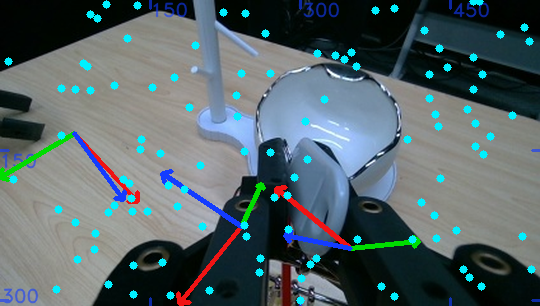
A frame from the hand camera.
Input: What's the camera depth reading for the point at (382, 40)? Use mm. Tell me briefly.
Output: Approximately 1889 mm.
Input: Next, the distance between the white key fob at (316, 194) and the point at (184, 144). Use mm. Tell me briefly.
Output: Somewhere around 301 mm.
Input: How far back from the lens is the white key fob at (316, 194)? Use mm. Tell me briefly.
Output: The white key fob at (316, 194) sits about 81 mm away.
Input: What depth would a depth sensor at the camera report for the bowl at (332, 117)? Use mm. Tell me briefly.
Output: Looks like 283 mm.
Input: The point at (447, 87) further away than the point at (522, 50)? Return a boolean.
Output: True
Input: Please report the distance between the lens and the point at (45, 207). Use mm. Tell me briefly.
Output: Roughly 291 mm from the viewpoint.
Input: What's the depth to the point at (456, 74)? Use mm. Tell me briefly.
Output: Approximately 1646 mm.
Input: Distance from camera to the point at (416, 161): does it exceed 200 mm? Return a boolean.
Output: True
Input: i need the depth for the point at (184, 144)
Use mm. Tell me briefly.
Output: Around 355 mm.
